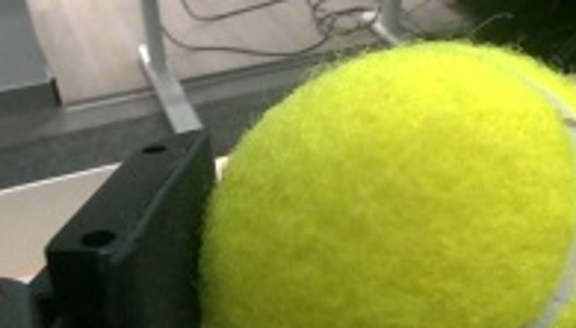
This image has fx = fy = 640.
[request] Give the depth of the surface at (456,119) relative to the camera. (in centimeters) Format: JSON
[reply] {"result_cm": 6.1}
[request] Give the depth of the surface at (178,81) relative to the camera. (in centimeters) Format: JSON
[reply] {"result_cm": 197.5}
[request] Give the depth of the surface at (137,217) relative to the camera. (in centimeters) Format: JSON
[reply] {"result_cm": 8.0}
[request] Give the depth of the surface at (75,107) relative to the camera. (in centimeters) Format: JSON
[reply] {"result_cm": 184.2}
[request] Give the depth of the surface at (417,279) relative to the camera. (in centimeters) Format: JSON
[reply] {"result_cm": 5.6}
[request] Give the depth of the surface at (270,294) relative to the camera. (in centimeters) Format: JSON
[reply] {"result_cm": 6.5}
